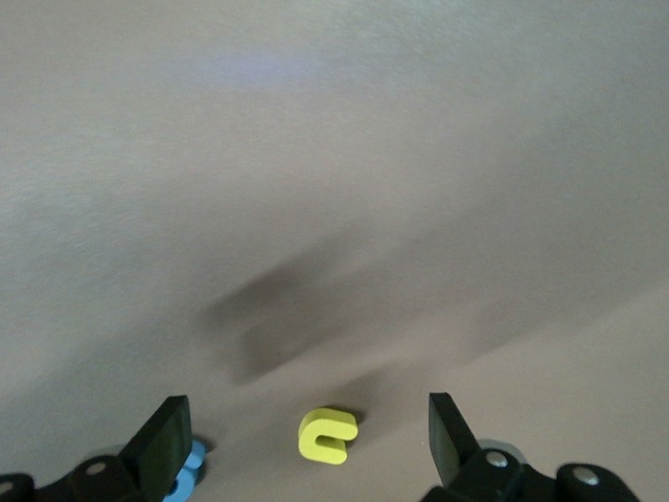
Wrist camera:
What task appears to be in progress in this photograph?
Picking up a small curved piece
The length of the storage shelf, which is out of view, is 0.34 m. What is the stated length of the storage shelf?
The stated length of the storage shelf is 0.34 m.
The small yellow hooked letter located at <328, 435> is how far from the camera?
Approx. 18.0 cm
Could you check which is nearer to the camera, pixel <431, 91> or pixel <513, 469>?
Pixel <513, 469>
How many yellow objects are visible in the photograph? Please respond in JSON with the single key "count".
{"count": 1}
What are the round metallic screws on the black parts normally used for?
Fastening parts together
